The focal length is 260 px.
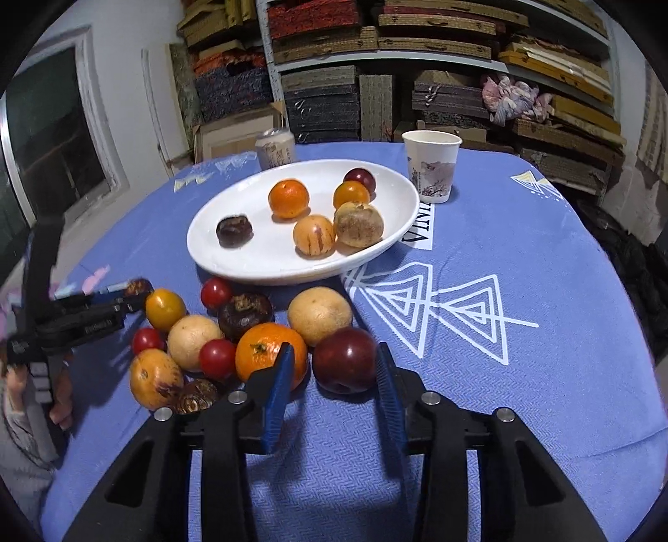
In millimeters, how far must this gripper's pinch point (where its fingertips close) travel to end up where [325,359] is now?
7

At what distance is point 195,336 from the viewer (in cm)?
15.4

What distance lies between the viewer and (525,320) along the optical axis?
0.16 meters

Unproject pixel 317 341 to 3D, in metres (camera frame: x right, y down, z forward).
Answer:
(-0.012, 0.036, 0.159)

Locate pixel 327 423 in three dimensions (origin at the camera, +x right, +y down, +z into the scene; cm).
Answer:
(-0.5, 8.0, 13.3)

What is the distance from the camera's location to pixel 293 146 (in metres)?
0.37

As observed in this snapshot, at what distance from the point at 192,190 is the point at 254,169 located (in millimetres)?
139

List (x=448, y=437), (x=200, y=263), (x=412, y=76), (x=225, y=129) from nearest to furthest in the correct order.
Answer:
(x=448, y=437), (x=200, y=263), (x=412, y=76), (x=225, y=129)

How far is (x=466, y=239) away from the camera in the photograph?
237 mm

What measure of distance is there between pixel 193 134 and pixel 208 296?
5.285 feet

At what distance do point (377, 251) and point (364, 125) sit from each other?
1.23m

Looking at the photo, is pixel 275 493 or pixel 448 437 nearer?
pixel 448 437

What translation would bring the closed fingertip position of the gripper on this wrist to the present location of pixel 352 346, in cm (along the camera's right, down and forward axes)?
(0.8, -0.4, 0.3)

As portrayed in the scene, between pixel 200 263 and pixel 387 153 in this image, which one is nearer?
pixel 200 263

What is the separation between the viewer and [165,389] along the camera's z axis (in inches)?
5.01

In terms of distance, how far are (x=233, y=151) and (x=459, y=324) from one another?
1.49m

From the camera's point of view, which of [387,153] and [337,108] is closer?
[387,153]

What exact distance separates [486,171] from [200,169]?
25.83 inches

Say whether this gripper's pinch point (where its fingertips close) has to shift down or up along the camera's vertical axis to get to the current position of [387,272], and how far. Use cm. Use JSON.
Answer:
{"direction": "up", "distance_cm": 4.6}

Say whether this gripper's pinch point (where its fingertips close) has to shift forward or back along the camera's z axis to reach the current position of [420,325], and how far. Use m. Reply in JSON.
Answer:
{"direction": "forward", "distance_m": 0.045}

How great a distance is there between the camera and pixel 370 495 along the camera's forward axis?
100mm

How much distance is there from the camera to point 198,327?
159mm

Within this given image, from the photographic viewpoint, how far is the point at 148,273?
26.7 centimetres

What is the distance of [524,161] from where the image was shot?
0.38 metres

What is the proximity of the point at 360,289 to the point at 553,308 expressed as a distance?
6.71 inches

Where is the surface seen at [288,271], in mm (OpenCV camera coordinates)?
(-33, -9, 176)

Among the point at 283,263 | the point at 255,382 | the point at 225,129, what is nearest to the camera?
the point at 255,382
